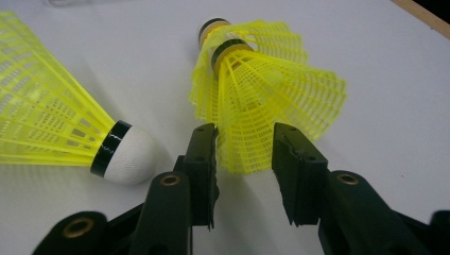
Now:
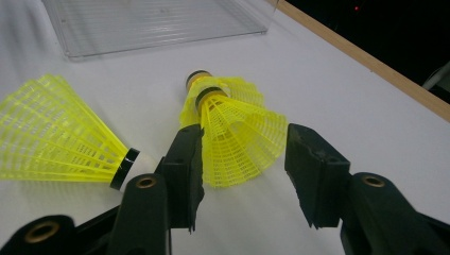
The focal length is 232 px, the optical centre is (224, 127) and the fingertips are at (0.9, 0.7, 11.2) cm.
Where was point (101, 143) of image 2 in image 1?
[74, 114]
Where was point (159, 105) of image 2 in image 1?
[164, 64]
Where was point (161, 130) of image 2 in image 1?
[166, 97]
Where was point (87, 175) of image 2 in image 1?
[58, 157]
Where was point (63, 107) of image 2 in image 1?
[10, 58]
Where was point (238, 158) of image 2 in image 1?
[262, 137]
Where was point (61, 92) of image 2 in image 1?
[7, 36]
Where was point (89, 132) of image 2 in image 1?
[55, 97]
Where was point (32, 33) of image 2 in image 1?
out of view
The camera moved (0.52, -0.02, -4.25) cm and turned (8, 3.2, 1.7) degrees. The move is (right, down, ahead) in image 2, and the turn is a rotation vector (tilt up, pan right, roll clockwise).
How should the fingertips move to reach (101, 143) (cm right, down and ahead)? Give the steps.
Same point in image 1: (74, 114)
Lens distortion: small
Corrected for the turn = (74, 114) rotated by (-8, -3.2, -1.7) degrees = (55, 151)
Disparity in x = 55 - 101 = -46 px
Pixels from centre = 55 - 224 = -169 px
Depth = (focal length * move right - pixels from centre * move ahead) / disparity = (232 * 0.52 - (-169) * (-4.25)) / (-46) = (120.64 - 718.25) / (-46) = -597.61 / (-46) = 13.0 cm
Right of the camera = (x - centre x) * depth / focal length = (101 - 224) * 13.0 / 232 = -6.9 cm
Down from the camera = (y - centre y) * depth / focal length = (143 - 127) * 13.0 / 232 = 0.9 cm
Offset = (right, down, depth) - fingertips = (-6.9, 0.9, 13.0) - (0.9, 0.7, 11.2) = (-7.8, 0.2, 1.8) cm
Would closing now pinch that exact spot? no
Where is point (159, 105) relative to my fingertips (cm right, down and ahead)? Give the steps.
Same point in image 1: (164, 64)
Lens distortion: small
Corrected for the turn = (164, 64) rotated by (-8, -3.2, -1.7) degrees = (150, 99)
Disparity in x = 150 - 159 = -9 px, too small to triangulate
Estimated depth ~ 20.2 cm
Right of the camera = (x - centre x) * depth / focal length = (159 - 224) * 20.2 / 232 = -5.7 cm
Down from the camera = (y - centre y) * depth / focal length = (105 - 127) * 20.2 / 232 = -1.9 cm
Offset = (right, down, depth) - fingertips = (-5.7, -1.9, 20.2) - (0.9, 0.7, 11.2) = (-6.6, -2.6, 9.0) cm
Would closing now pinch that exact spot? no
